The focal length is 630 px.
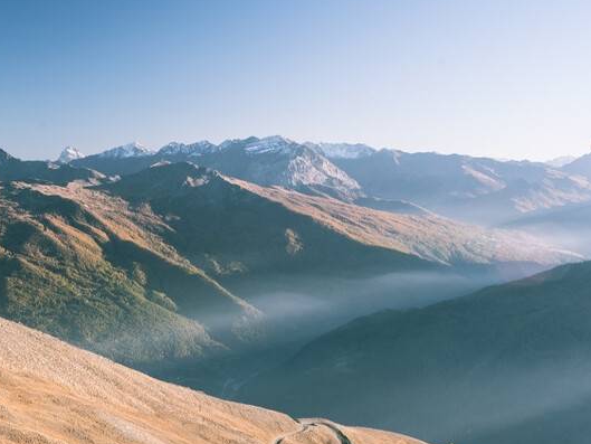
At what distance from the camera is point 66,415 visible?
180 feet

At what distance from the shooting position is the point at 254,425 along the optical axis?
246ft

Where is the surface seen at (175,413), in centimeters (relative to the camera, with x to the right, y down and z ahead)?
(-1266, 2109, 6911)

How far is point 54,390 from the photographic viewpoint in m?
60.8

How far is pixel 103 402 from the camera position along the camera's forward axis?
64435mm

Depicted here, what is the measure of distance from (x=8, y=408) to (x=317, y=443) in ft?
121

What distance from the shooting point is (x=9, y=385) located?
58.1 m

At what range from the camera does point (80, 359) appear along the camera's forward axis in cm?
7306

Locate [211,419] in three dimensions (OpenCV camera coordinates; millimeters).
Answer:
(-9115, 22532, 70881)

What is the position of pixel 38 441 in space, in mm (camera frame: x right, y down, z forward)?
(-17710, 15591, 45482)

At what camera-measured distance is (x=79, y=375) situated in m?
68.9

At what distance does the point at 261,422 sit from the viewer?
77256 mm

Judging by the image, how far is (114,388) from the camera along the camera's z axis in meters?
69.1
